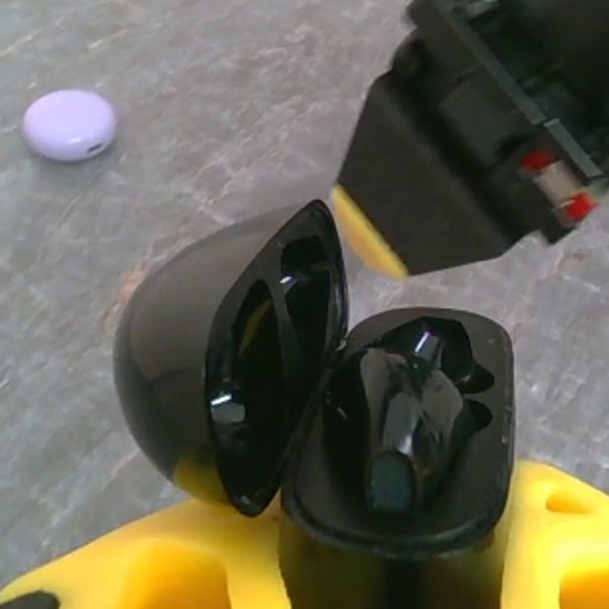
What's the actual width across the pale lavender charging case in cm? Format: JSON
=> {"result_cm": 4.9}
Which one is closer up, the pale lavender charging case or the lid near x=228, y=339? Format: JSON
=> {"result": "lid"}
